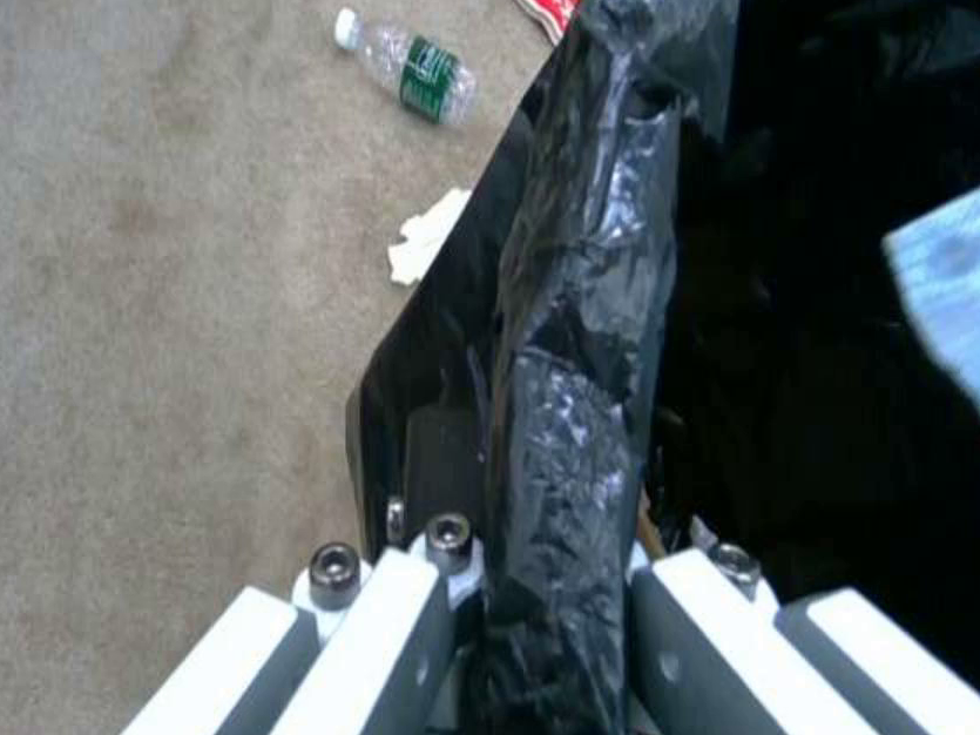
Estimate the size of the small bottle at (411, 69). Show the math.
Physical size ≈ 17.4 cm
Edges: (335, 27), (471, 103)
Size in pixels = √((471 − 335)² + (103 − 27)²) = 156 px
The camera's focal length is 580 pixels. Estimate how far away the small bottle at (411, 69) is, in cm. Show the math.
Depth = focal length × physical size ÷ size in pixels = 580 × 17.4 ÷ 156 = 64.7 cm
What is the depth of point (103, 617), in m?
0.445
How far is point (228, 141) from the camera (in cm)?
61.4
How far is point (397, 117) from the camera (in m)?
0.691
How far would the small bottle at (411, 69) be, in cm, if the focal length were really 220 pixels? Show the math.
Depth = focal length × physical size ÷ size in pixels = 220 × 17.4 ÷ 156 = 24.5 cm
